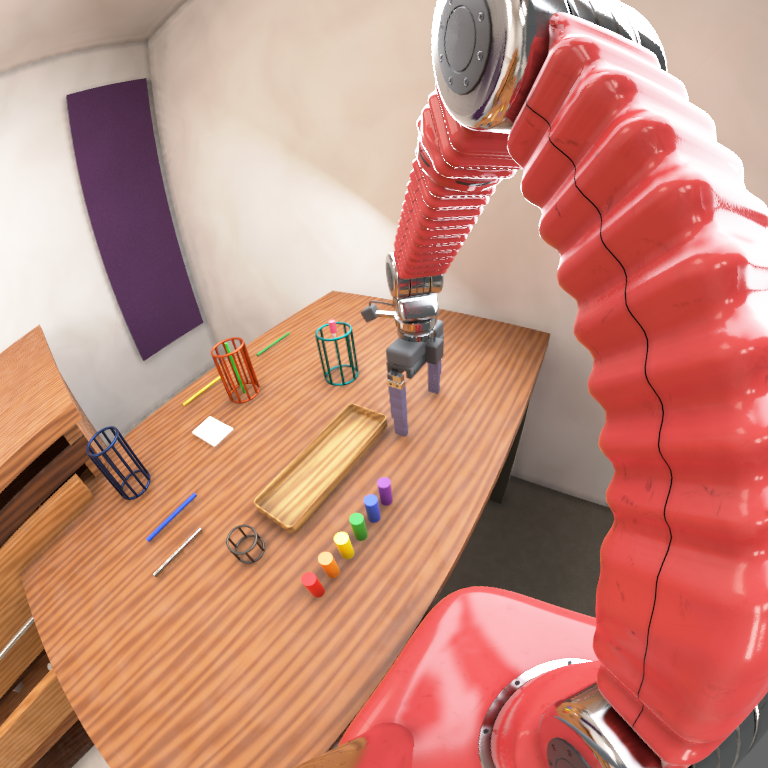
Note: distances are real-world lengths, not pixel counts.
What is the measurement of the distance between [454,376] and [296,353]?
423 mm

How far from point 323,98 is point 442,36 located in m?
1.119

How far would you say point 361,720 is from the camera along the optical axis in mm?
238

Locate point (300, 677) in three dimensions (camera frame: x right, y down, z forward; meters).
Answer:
(-0.103, 0.363, 0.310)

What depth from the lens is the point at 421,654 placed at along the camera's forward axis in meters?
0.293

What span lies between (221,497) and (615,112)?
0.665 m

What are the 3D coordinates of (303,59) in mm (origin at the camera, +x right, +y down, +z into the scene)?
(-282, -1136, 806)

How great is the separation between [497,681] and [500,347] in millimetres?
743

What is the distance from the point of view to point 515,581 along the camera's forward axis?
1045mm

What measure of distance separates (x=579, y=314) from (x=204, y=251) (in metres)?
2.111

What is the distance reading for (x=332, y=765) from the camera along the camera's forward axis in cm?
6.2

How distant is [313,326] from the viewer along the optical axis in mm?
1025

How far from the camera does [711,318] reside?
6.1 centimetres

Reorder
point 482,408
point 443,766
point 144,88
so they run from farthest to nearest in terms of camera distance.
point 144,88, point 482,408, point 443,766

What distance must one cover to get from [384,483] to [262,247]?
136.9 centimetres

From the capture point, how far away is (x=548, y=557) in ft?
3.596

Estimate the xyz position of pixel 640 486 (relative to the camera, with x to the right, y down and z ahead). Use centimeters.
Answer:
(9.1, 3.7, 9.6)

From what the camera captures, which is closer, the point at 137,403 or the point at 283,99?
the point at 283,99

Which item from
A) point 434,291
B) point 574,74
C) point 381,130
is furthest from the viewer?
point 381,130

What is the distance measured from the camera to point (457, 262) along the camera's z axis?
1.030 meters

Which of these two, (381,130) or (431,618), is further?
(381,130)

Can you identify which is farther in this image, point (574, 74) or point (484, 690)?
point (484, 690)

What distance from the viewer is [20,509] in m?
0.392
